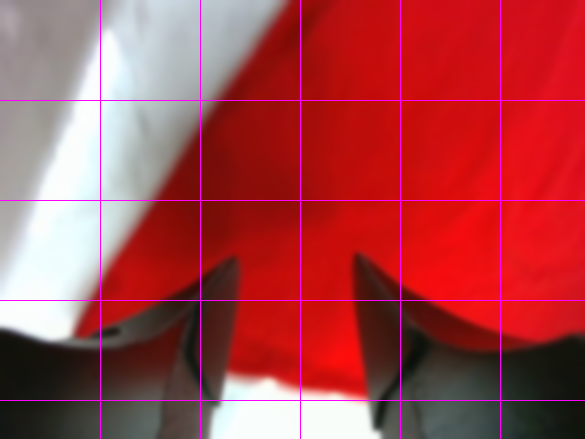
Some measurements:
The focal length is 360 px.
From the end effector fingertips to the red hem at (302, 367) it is 8.6cm.
